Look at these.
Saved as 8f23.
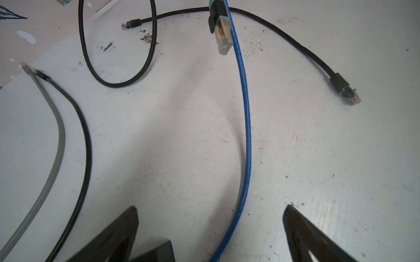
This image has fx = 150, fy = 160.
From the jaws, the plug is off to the right as seen in the photo.
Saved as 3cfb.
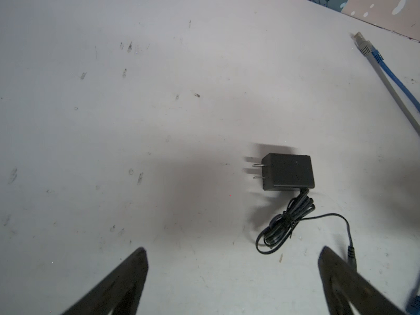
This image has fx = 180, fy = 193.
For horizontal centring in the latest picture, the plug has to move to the left.
